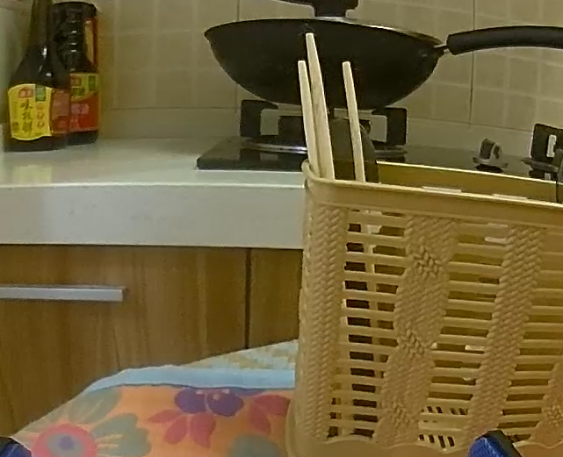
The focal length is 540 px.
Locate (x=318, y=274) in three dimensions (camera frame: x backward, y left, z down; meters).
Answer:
(-0.229, -0.016, 0.020)

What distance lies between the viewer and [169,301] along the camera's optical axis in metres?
0.447

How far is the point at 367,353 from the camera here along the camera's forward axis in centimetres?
23.5

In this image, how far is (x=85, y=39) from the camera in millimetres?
833

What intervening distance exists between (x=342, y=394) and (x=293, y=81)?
471 mm

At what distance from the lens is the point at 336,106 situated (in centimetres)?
66.5

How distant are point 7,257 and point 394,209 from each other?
358 mm

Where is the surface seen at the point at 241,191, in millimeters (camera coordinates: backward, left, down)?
(-416, 30, -29)

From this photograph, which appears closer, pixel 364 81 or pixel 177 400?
pixel 177 400

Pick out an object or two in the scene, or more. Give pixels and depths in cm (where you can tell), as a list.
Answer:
- kitchen counter [75,189]: 41.1 cm
- black wok [330,56]
- tan woven plastic utensil basket [472,324]: 22.6 cm

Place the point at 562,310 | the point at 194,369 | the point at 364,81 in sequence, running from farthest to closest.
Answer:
the point at 364,81 > the point at 194,369 > the point at 562,310

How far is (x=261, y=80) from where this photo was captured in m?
0.658

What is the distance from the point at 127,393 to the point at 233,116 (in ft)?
2.479

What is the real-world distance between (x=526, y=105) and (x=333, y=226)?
95.4 centimetres

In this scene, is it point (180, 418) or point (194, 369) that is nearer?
point (180, 418)

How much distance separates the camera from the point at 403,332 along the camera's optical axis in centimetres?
23.0

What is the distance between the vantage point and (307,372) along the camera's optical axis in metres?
0.244

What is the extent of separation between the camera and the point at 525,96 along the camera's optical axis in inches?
39.38
